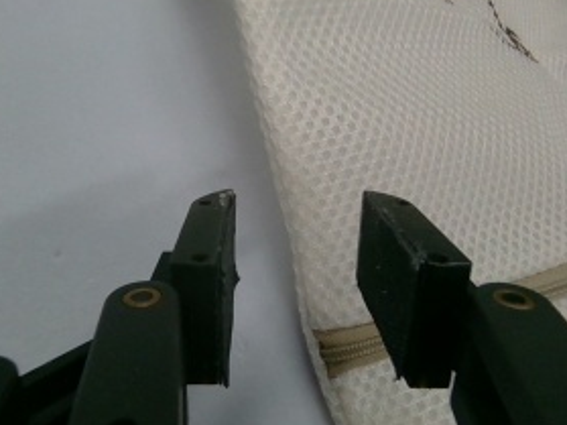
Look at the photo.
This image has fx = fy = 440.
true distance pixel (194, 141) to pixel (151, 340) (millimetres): 101
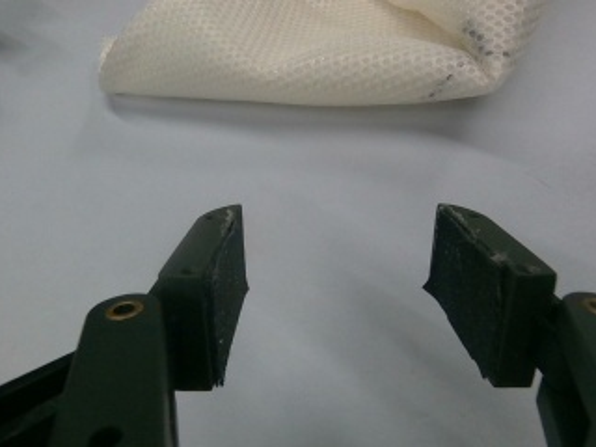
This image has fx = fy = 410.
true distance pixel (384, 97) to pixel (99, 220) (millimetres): 139
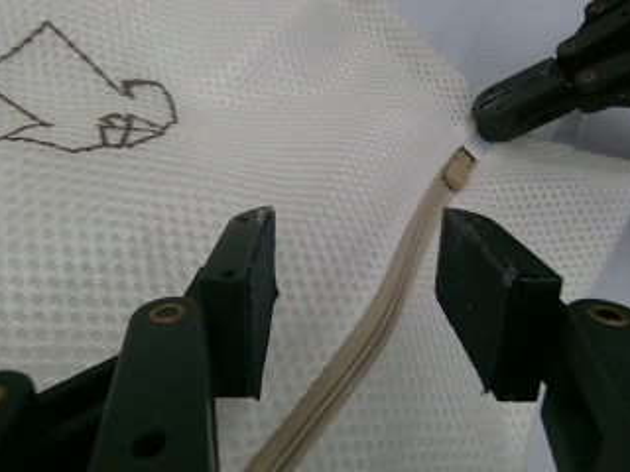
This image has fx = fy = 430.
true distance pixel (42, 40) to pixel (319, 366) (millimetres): 153
